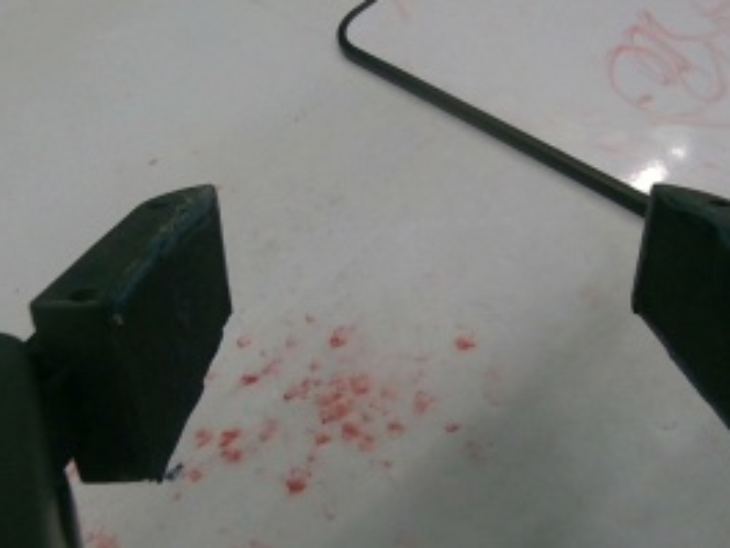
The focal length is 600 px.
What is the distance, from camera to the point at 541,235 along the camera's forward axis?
0.156m

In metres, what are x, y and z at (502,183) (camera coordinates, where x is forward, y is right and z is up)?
(0.169, 0.040, 0.026)

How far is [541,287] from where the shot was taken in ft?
0.484

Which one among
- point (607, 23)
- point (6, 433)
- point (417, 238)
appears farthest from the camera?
point (607, 23)

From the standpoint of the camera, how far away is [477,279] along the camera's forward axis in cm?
15.4

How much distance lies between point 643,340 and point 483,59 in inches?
4.41

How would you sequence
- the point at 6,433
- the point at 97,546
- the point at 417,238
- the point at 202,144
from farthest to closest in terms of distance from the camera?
the point at 202,144, the point at 417,238, the point at 97,546, the point at 6,433

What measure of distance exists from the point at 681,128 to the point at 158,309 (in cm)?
14.6

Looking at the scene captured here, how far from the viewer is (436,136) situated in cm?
18.7

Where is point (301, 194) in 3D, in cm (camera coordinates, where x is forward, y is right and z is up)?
(18.8, -1.9, 2.5)

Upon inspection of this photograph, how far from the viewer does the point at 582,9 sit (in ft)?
0.656

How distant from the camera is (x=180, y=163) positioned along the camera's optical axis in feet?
0.698

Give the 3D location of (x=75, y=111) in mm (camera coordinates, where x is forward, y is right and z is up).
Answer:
(249, -118, 66)

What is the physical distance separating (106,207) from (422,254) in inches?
4.53

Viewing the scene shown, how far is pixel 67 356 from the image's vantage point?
77mm

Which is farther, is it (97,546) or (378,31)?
(378,31)

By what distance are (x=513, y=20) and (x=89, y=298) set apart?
0.592ft

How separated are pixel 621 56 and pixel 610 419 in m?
0.118

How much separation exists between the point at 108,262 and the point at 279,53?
17.5 centimetres

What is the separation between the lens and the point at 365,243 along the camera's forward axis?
0.170 m

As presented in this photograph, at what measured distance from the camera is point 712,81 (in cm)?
16.7

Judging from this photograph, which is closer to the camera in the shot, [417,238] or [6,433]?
[6,433]

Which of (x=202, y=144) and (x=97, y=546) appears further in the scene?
(x=202, y=144)
